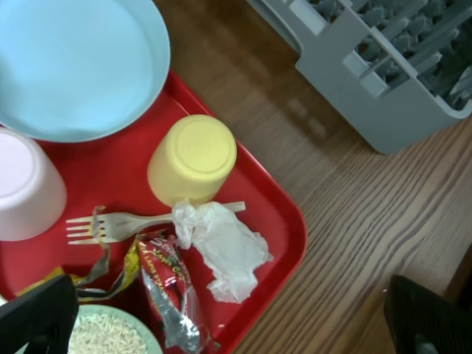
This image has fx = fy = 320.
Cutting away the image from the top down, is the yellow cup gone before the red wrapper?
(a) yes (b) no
(a)
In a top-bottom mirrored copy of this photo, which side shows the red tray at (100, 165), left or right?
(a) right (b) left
(b)
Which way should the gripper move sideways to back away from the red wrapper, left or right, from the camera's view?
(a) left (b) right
(b)
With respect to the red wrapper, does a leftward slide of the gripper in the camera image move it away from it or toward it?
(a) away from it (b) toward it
(b)
